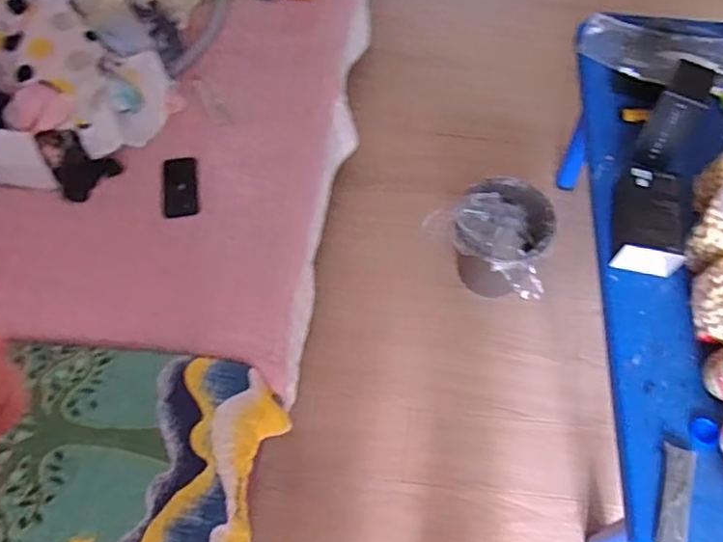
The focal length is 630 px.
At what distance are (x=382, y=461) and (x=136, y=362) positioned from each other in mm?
568

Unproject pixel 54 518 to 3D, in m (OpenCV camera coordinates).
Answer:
(-0.465, 0.378, 1.004)

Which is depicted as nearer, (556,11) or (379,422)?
(379,422)

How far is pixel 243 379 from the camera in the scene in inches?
44.00

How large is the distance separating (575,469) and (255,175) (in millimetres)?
936

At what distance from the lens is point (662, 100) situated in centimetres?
105.1

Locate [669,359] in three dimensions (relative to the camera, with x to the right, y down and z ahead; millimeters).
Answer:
(502, 144, 977)

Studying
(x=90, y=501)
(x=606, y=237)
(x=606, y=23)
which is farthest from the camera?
(x=606, y=23)

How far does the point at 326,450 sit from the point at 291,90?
2.644 ft

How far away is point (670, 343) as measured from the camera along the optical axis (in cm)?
99.0

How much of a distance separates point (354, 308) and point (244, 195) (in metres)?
0.369

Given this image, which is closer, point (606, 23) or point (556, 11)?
point (606, 23)

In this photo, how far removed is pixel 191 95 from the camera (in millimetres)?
1375

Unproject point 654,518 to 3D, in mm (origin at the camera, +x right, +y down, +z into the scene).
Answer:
(419, 354, 854)

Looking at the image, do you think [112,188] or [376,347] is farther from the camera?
[376,347]

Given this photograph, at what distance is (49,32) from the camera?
1288mm

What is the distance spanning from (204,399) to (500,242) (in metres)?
0.719

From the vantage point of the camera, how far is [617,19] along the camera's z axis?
1269 mm

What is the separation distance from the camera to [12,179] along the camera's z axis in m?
1.238

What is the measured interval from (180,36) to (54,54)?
0.915 feet

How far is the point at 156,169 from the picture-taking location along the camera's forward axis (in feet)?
4.261

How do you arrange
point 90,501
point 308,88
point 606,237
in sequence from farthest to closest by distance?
point 308,88, point 606,237, point 90,501

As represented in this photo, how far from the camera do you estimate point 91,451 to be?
104.2 cm
